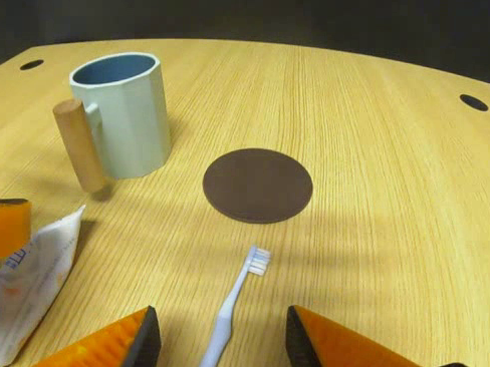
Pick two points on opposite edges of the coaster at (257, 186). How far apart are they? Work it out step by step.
Actual span ~ 9.0 cm
Edges: (203, 186), (312, 186)
Span in the image = 312 - 203 = 109 px
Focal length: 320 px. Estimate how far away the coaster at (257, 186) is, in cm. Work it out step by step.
Distance from the camera = focal length * actual span / span in the image = 320 * 9.0 / 109 = 26.4 cm
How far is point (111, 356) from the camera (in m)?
0.096
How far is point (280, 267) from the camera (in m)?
0.199
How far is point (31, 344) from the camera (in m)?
0.149
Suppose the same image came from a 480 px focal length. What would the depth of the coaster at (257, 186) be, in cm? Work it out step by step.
Distance from the camera = focal length * actual span / span in the image = 480 * 9.0 / 109 = 39.6 cm
